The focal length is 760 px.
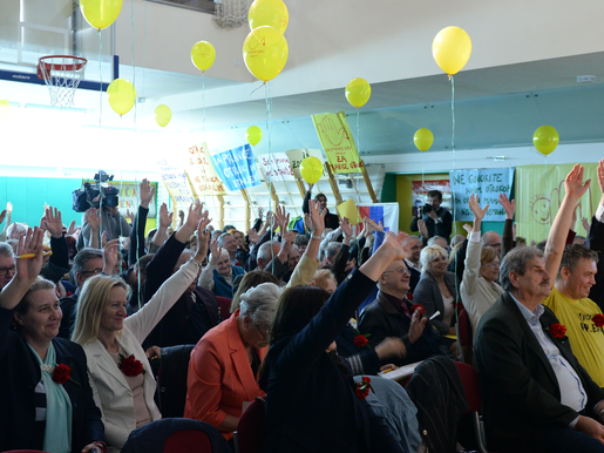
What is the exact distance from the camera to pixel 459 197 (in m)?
11.4

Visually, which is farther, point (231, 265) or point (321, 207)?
point (231, 265)

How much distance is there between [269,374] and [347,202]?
33.6ft

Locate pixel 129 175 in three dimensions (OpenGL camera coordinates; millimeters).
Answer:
(-3324, 982, -14482)

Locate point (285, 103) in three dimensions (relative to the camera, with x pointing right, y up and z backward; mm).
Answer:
(-267, 1865, -11721)

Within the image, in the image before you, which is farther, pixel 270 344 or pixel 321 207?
pixel 321 207

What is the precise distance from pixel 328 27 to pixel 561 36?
10.2ft

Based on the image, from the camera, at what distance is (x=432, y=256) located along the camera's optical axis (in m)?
5.48

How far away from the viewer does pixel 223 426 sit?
3.17 meters

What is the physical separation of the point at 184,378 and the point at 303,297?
1.23 m

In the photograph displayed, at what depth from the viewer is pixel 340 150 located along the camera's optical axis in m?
12.6

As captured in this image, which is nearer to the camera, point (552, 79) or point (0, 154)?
point (552, 79)

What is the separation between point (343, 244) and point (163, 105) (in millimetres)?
6785

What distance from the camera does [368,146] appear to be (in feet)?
41.7

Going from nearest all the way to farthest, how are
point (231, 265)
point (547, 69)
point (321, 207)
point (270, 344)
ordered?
1. point (270, 344)
2. point (321, 207)
3. point (231, 265)
4. point (547, 69)

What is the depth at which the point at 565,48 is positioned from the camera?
822 centimetres

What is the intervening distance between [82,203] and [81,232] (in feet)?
3.14

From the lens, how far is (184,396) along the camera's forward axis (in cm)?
374

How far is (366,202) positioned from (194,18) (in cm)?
426

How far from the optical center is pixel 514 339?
356 cm

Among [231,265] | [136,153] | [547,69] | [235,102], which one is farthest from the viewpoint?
[136,153]

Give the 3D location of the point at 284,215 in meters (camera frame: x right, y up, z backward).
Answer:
(-0.15, 0.09, -6.19)

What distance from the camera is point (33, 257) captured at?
2854mm
